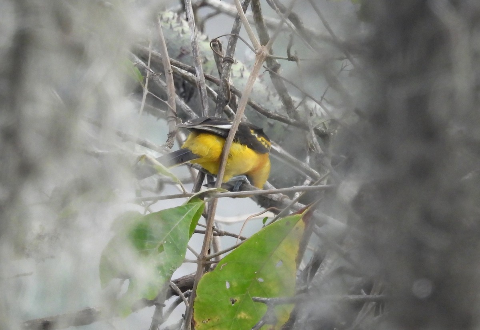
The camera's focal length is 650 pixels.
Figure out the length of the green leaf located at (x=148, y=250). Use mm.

130 millimeters

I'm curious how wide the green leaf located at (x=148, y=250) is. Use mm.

81 millimeters

